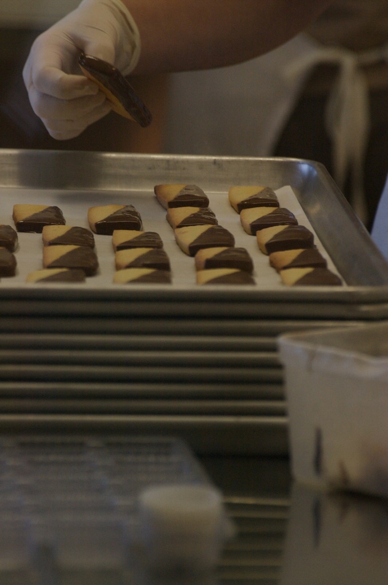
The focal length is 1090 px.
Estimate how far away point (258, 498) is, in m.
0.533
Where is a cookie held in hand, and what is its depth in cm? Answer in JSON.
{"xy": [116, 89], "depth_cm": 77.3}
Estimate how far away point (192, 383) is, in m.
0.560
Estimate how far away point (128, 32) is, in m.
0.944
